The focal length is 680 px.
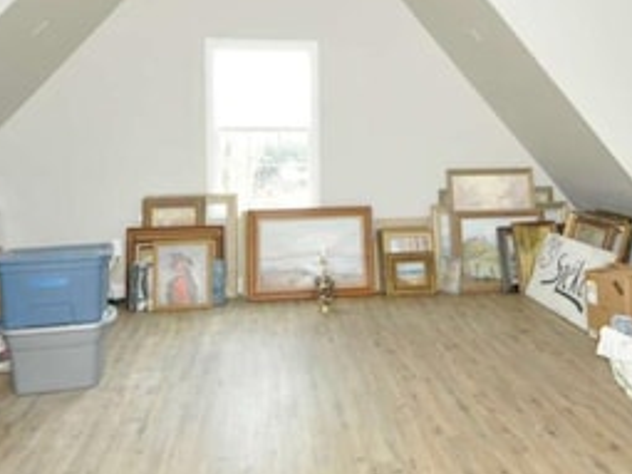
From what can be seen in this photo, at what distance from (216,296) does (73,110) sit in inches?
66.8

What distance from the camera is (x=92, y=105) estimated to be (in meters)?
5.23

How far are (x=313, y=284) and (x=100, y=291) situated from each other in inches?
77.0

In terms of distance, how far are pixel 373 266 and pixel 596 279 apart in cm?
181

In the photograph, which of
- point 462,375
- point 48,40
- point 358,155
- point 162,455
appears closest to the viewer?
point 162,455

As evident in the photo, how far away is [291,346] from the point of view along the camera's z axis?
4306 mm

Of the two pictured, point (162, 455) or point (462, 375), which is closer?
point (162, 455)

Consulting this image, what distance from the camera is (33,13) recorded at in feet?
12.9

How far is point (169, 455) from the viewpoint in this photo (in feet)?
9.89

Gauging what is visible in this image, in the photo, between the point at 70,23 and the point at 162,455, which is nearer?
the point at 162,455

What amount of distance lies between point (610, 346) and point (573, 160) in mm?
1605

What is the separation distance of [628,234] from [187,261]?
313cm

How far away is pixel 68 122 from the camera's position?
5.24 metres

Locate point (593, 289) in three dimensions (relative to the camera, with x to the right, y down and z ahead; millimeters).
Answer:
(1740, 322, 4075)

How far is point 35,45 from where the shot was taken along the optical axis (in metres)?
4.44

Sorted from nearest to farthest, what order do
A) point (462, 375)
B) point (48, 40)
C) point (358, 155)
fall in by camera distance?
point (462, 375)
point (48, 40)
point (358, 155)

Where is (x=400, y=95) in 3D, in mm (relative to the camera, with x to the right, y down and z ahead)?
(689, -1138, 5292)

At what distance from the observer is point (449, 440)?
9.59 feet

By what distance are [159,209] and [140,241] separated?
277mm

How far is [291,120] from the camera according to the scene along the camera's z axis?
17.5 feet

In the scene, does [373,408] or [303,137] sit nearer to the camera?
[373,408]

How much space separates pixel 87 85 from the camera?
17.1 feet

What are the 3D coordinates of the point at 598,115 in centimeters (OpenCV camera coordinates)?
(170, -73, 379)
